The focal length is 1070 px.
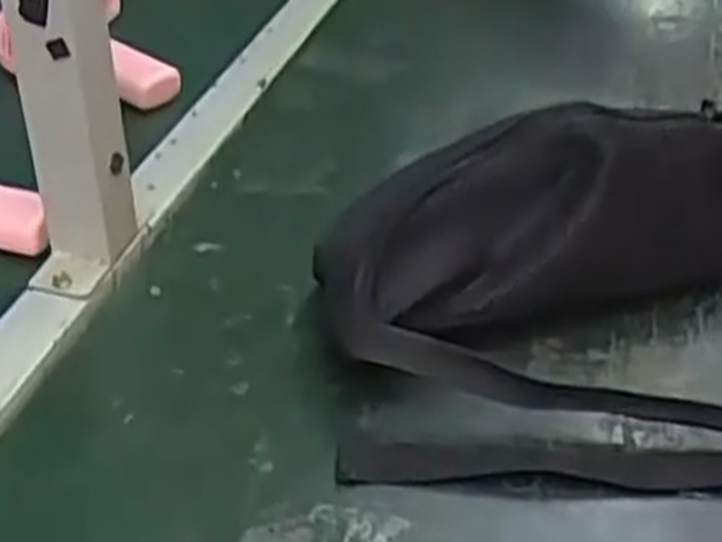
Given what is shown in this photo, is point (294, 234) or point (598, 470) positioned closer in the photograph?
point (598, 470)

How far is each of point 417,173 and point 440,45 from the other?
0.390m

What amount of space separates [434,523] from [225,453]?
0.355ft

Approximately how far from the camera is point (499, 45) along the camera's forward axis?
103.7 centimetres

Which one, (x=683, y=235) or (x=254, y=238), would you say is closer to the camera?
(x=683, y=235)

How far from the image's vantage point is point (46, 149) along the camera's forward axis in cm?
58.2

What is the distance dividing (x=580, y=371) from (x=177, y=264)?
242mm

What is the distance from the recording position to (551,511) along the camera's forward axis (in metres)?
0.484

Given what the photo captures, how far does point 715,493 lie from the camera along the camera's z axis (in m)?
0.486

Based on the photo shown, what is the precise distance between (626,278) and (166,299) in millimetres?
258

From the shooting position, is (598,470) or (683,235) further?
(683,235)

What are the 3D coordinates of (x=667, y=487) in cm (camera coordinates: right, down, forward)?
(13.6, 9.7, 48.9)

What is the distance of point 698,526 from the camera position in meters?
0.478

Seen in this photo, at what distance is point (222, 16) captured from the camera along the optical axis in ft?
4.197

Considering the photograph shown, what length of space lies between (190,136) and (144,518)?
359 mm

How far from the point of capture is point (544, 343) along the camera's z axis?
57.3 centimetres

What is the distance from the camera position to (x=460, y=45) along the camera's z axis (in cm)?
96.9

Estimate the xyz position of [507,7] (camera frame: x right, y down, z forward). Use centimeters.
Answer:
(13.5, -24.4, 101.1)

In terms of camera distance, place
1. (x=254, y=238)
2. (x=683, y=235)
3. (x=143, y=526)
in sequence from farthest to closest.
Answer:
(x=254, y=238) > (x=683, y=235) > (x=143, y=526)

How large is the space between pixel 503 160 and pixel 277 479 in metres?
0.201

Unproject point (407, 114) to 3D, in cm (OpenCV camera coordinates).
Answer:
(3.5, -11.9, 82.1)

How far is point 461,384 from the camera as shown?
20.41 inches

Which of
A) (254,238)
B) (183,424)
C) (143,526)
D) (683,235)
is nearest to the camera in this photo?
(143,526)
